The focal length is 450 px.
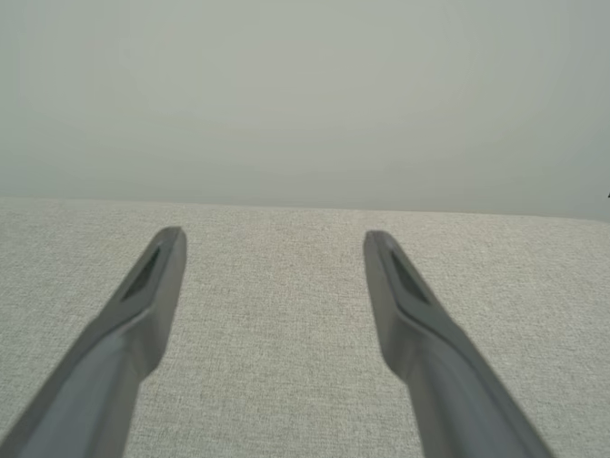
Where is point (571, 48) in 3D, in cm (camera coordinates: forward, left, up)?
(58.9, -34.2, 23.2)

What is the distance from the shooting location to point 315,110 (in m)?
0.65

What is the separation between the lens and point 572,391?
0.963ft

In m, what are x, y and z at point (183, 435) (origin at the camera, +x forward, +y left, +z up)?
(0.249, 0.068, -0.115)

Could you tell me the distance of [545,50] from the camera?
590 millimetres

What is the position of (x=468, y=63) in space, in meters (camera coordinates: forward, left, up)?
(0.603, -0.217, 0.221)

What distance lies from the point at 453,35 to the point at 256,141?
0.30m

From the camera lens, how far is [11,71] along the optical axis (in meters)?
0.63

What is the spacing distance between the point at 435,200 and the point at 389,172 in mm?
88

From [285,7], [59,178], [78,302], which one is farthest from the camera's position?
[59,178]

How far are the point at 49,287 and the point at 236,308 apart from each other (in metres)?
0.15

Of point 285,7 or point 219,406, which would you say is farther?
point 285,7

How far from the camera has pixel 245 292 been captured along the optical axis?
0.35 m

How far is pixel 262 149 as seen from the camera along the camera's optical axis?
683 millimetres

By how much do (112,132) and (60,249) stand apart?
1.151 feet

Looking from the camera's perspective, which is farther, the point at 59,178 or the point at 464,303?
the point at 59,178

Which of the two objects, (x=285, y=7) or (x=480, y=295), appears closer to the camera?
(x=480, y=295)

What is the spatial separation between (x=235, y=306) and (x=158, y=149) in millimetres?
440

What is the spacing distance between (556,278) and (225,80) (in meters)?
0.47

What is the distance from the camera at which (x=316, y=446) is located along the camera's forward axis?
0.822ft

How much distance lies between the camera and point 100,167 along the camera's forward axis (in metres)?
0.71

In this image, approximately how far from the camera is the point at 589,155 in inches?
26.44

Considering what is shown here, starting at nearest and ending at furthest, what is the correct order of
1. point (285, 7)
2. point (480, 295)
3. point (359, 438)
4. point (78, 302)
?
point (359, 438), point (78, 302), point (480, 295), point (285, 7)
